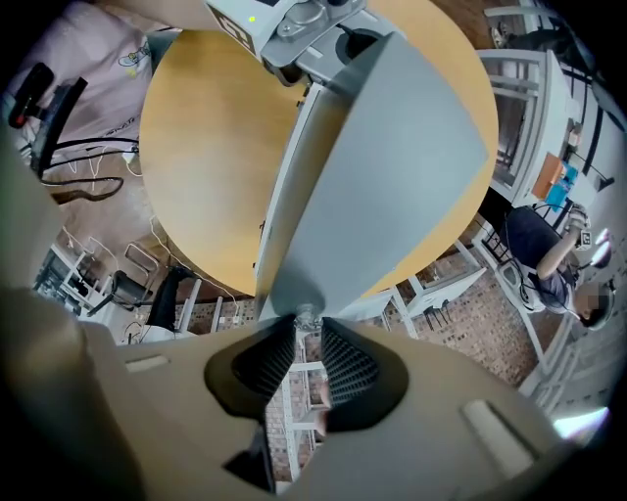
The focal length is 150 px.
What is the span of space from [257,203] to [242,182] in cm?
4.8

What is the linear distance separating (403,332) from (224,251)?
1.607 m

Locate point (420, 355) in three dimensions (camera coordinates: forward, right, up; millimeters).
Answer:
(46, 46, -46)

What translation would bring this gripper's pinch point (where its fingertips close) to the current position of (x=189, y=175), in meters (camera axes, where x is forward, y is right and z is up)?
(0.104, -0.221, 0.187)

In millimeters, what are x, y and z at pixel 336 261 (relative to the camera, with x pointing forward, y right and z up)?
(78, 13, -8)

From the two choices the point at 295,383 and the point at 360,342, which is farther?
the point at 295,383

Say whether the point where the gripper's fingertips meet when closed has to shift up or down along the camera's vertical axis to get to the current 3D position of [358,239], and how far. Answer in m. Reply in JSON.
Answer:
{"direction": "up", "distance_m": 0.057}

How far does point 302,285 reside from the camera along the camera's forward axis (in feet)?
0.296

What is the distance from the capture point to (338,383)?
77mm

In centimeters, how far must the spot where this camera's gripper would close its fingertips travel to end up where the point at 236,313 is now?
166.9

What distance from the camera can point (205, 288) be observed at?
139.2cm

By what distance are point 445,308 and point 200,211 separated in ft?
6.783

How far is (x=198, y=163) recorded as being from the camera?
7.91 inches

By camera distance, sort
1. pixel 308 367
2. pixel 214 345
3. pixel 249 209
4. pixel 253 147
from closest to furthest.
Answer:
pixel 214 345 → pixel 253 147 → pixel 249 209 → pixel 308 367

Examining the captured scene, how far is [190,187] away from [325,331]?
1.077 feet

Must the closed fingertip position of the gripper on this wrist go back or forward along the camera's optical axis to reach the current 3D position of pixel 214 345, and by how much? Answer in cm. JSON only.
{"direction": "back", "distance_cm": 5.4}

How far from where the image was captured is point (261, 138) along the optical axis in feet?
0.638

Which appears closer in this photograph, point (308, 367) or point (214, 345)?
point (214, 345)

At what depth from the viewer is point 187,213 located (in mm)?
261

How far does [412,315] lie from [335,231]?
1.493m

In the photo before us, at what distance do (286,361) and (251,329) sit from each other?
4.2cm

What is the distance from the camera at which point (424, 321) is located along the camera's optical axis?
1.216 metres

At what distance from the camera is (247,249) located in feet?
1.149

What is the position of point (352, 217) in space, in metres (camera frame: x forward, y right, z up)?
(0.063, 0.017, 0.013)

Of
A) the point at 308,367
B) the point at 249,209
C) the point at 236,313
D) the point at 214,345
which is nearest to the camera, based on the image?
the point at 214,345

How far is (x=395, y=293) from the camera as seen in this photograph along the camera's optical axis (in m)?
0.973

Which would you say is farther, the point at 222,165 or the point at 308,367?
the point at 308,367
